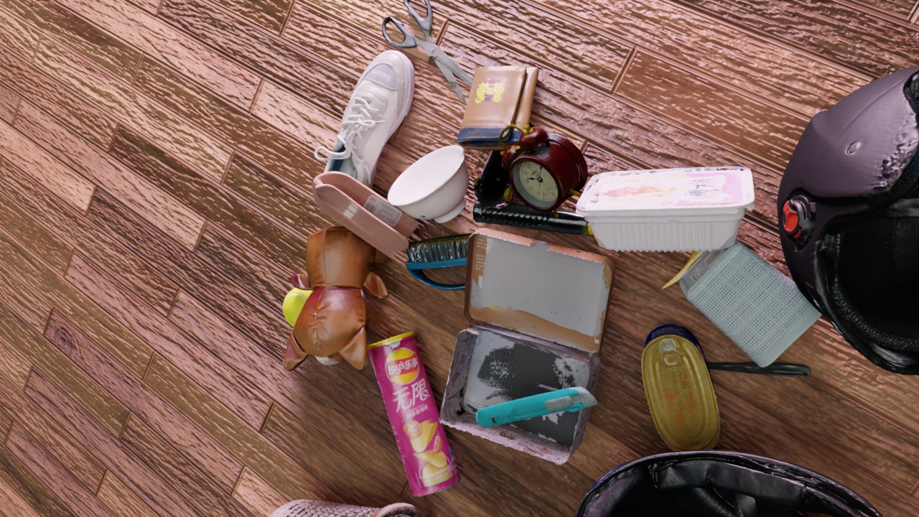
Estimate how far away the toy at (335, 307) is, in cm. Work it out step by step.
Edge pixels: (341, 226), (330, 364)
Physical size ≈ 18.9 cm
Size in pixels = √((341 - 330)² + (364 - 226)²) = 138 px
Focal length ≈ 660 px
Depth = focal length · physical size / size in pixels = 660 · 18.9 / 138 = 90.4 cm
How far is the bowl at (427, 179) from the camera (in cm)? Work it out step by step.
Edge pixels: (388, 190), (467, 190)
Physical size ≈ 10.3 cm
Size in pixels = 467 - 388 = 79 px
Depth = focal length · physical size / size in pixels = 660 · 10.3 / 79 = 86.1 cm
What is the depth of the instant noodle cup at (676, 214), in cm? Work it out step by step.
Edge pixels: (576, 212), (754, 204)
Physical size ≈ 19.2 cm
Size in pixels = √((754 - 576)² + (212 - 204)²) = 178 px
Depth = focal length · physical size / size in pixels = 660 · 19.2 / 178 = 71.2 cm
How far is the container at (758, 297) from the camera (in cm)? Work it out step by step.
Edge pixels: (702, 254), (796, 341)
Physical size ≈ 13.8 cm
Size in pixels = √((796 - 702)² + (341 - 254)²) = 128 px
Depth = focal length · physical size / size in pixels = 660 · 13.8 / 128 = 71.2 cm
